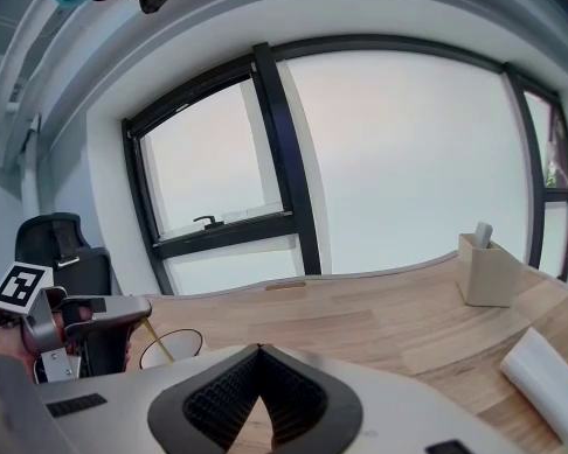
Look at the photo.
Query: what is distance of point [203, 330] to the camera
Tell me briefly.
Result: 30.7 centimetres from the camera.
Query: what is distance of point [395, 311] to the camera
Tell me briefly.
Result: 26.8 centimetres from the camera.
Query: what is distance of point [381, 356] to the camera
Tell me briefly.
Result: 18.3 centimetres from the camera.
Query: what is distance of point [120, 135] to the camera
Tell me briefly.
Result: 75.3 centimetres from the camera.
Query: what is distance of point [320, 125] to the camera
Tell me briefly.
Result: 76.9 centimetres from the camera.
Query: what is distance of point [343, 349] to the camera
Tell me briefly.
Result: 21.3 centimetres from the camera.
